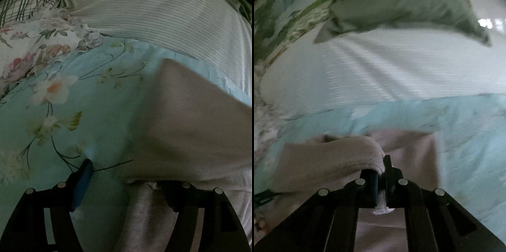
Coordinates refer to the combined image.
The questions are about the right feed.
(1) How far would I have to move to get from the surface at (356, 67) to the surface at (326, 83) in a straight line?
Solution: approx 12.8 cm
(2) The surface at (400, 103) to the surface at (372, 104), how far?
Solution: About 9.9 cm apart.
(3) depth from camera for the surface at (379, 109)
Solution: About 38.7 cm.
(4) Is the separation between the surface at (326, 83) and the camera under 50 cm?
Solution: yes
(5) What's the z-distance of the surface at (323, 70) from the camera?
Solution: About 35.7 cm.
